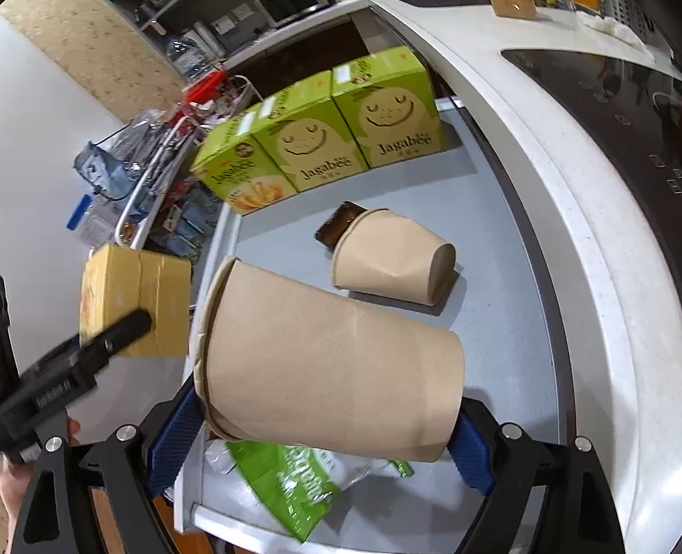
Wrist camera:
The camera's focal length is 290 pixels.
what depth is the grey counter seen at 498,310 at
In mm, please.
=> 212mm
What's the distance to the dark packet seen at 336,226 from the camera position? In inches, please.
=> 11.7in
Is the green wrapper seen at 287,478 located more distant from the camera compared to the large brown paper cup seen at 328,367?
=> yep
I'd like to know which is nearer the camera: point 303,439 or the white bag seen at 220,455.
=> point 303,439
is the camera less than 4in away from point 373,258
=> nope
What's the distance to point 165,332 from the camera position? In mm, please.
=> 171mm
